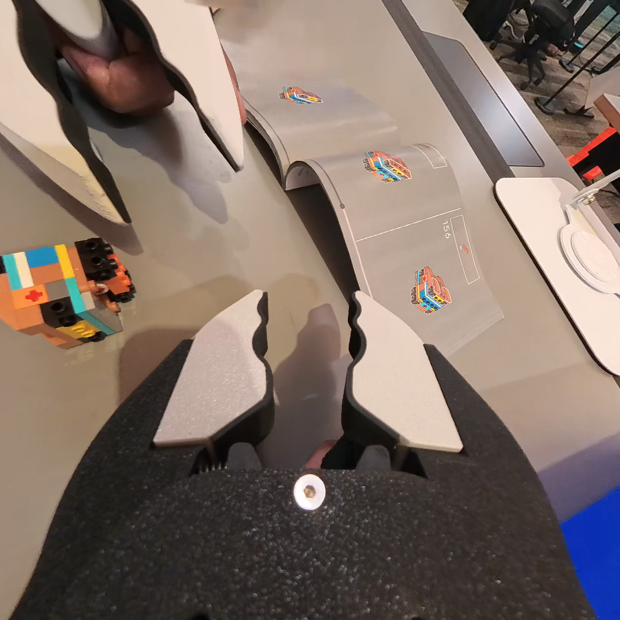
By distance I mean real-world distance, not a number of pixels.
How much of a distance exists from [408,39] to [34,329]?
51.7 centimetres

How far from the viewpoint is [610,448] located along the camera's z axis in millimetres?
204

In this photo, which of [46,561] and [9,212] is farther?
[9,212]

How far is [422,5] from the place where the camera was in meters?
0.418

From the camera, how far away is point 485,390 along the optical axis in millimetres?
188

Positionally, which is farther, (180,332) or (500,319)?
(500,319)

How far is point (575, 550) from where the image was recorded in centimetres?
14.0

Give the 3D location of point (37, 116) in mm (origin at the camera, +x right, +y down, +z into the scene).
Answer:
(-97, -69, 92)

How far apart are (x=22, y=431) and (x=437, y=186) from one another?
0.278 m

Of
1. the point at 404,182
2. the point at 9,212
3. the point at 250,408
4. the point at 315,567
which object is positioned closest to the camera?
the point at 315,567

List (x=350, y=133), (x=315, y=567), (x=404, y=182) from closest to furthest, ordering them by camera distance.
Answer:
(x=315, y=567)
(x=404, y=182)
(x=350, y=133)

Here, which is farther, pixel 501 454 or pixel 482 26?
pixel 482 26

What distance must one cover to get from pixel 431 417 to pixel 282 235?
150 millimetres

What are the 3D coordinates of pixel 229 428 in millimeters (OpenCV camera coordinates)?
(-20, 30, 65)

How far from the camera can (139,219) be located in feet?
0.515

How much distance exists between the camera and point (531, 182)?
12.22 inches

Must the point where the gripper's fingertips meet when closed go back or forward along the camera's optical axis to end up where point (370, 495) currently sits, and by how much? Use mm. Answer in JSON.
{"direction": "back", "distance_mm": 95}

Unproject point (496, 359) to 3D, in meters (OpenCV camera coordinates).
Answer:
(0.144, 0.038, 0.202)

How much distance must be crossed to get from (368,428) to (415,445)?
0.46 inches

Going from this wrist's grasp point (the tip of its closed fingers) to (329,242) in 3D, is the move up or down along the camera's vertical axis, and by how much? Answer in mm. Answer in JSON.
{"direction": "up", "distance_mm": 42}

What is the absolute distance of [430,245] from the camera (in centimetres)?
19.4

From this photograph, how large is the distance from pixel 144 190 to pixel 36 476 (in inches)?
6.11

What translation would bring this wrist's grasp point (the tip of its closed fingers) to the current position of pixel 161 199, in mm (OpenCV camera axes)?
(-94, -63, 22)

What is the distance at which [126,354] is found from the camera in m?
0.131

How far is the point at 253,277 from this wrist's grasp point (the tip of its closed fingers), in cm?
4.3

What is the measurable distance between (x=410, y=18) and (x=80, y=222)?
1.733 feet

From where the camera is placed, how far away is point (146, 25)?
97 mm
